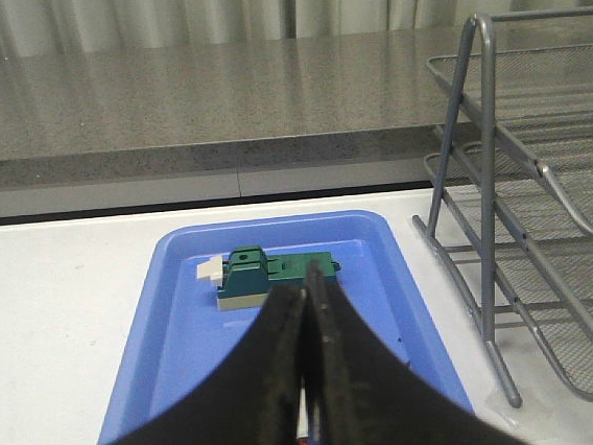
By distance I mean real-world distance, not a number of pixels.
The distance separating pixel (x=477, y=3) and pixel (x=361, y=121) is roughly 76.8 cm.
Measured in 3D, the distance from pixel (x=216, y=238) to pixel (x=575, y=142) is 38.7 cm.
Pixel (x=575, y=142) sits 48.3 cm from the camera.
